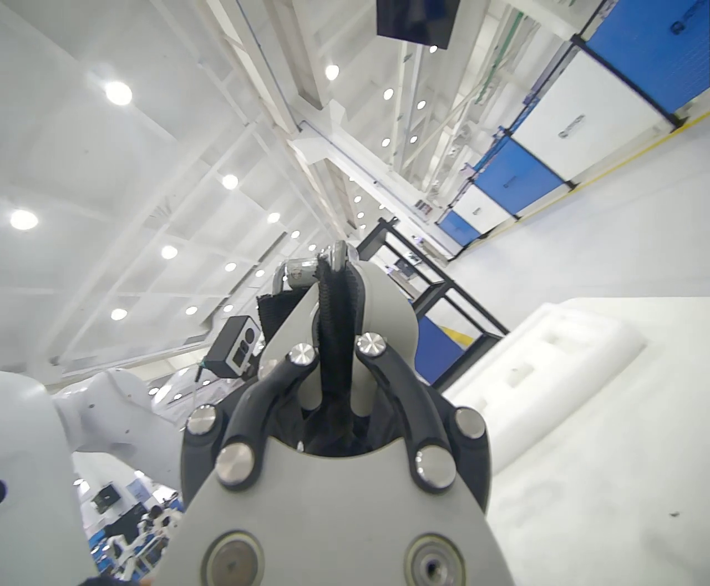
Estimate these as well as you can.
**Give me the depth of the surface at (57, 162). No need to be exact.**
2.6 meters

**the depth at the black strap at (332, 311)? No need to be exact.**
0.1 meters

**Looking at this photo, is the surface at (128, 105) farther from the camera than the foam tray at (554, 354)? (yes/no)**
yes

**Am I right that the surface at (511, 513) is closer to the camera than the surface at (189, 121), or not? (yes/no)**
yes

